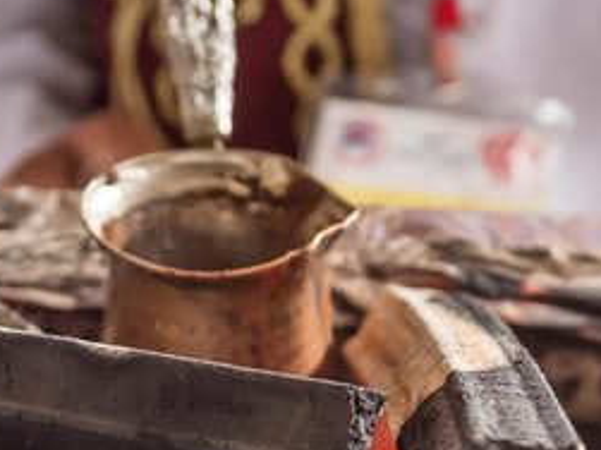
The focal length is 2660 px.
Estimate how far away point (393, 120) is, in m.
1.093
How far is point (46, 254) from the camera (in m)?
0.884
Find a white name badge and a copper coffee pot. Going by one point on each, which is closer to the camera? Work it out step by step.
White name badge: at (434, 156), depth ≈ 109.1 cm
Copper coffee pot: at (211, 197), depth ≈ 79.2 cm
Compare the depths: 79.2 < 109.1
Answer: copper coffee pot
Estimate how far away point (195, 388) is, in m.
0.719
